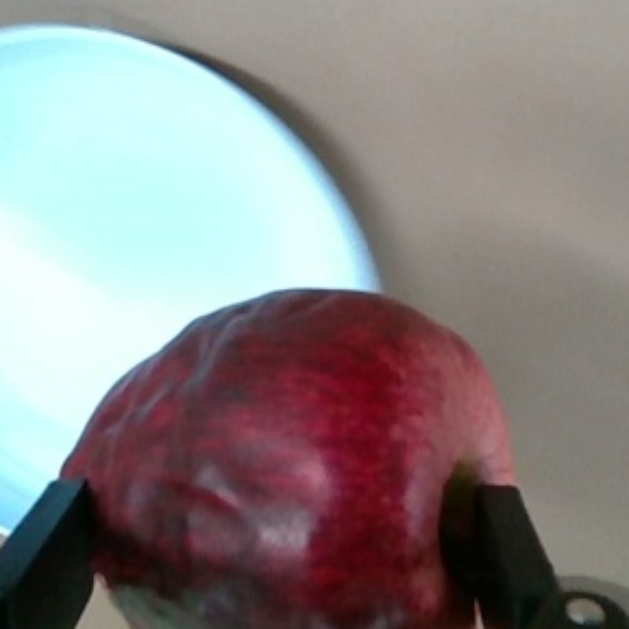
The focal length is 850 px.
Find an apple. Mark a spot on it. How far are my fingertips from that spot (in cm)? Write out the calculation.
Where the fingertips would meet: pixel (282, 548), depth ≈ 16.4 cm
Apple: pixel (277, 469), depth ≈ 12.9 cm
Forward = object depth − fingertip depth = 12.9 − 16.4 = -3.5 cm
Right of the fingertips ≈ 0.1 cm
Down from the fingertips ≈ -2.6 cm
Distance = √(forward² + right² + down²) = √((-3.5)² + 0.1² + (-2.6)²) = 4.4 cm
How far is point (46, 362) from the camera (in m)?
0.32
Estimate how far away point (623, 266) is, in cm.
27.3
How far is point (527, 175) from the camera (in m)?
0.27
